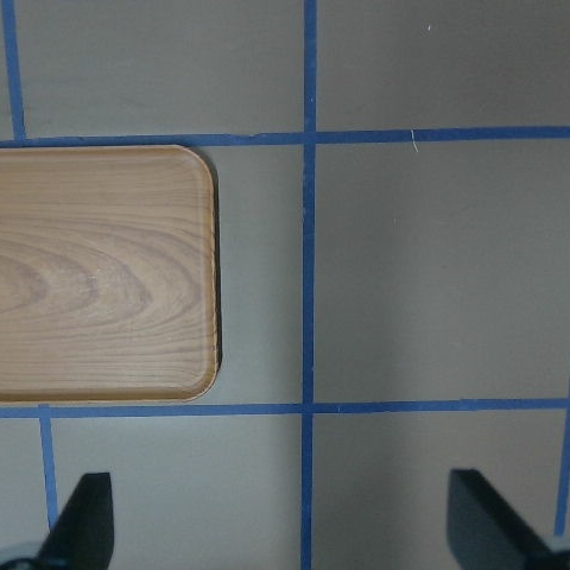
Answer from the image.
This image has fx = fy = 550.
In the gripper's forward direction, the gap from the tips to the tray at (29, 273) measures 327 millimetres.
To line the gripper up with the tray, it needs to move 192 millimetres to the left.
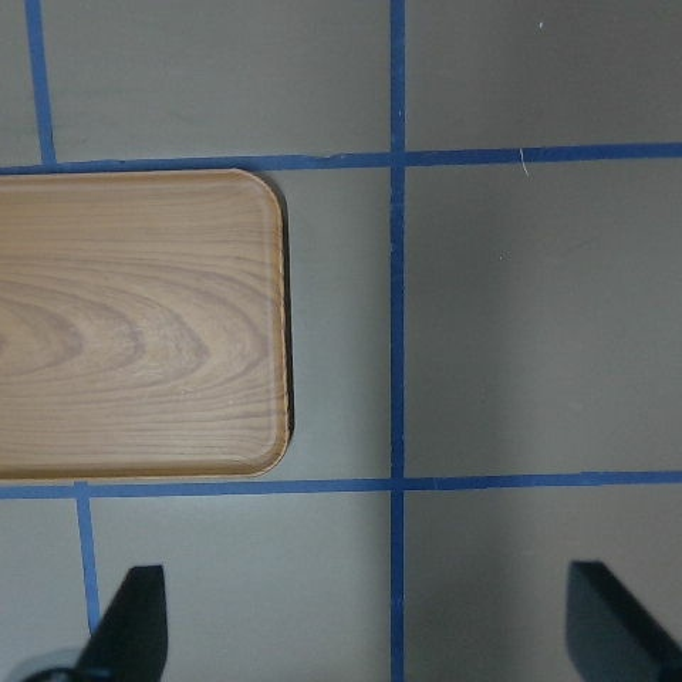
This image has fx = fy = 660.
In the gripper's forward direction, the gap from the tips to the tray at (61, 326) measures 326 millimetres.
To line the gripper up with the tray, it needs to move 195 millimetres to the left.
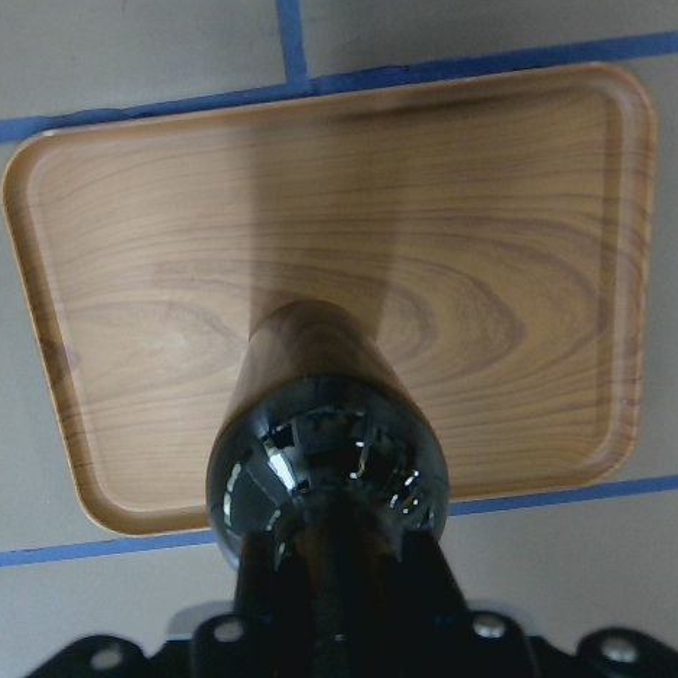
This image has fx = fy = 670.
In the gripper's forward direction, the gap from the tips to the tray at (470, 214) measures 183 millimetres.
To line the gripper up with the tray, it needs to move 79 millimetres to the right.
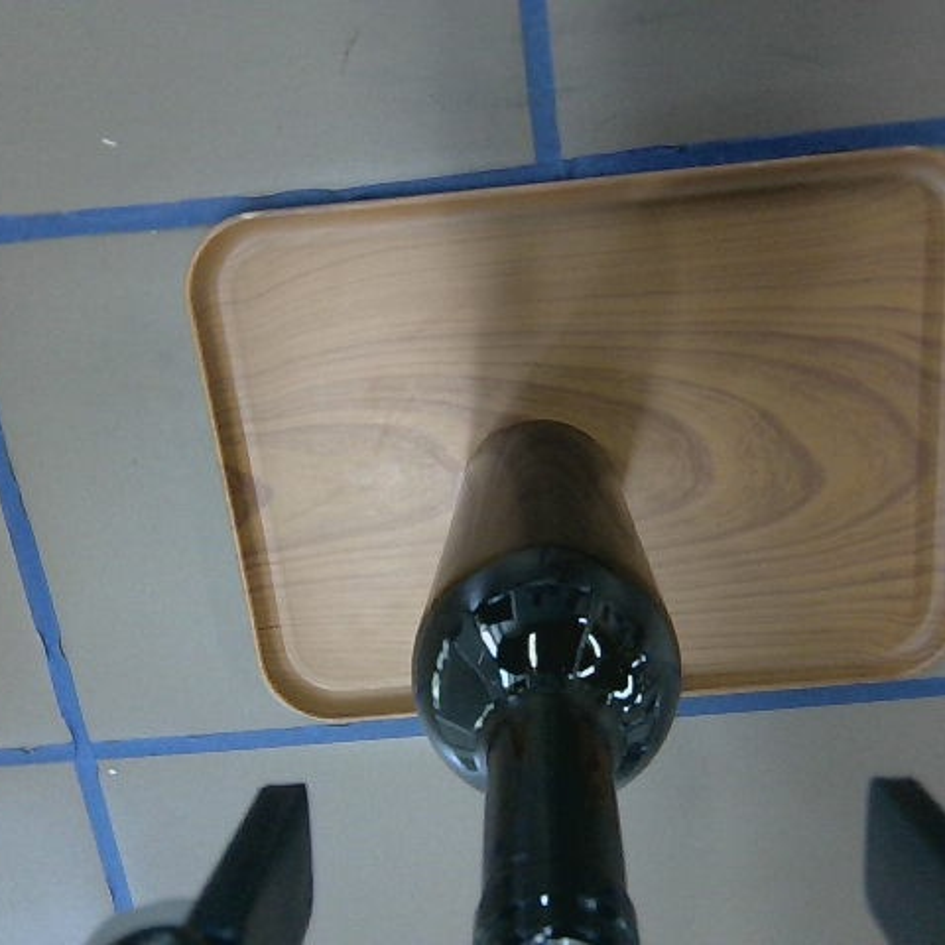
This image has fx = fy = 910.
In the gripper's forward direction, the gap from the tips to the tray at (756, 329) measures 218 millimetres.
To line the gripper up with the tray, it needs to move 87 millimetres to the right.
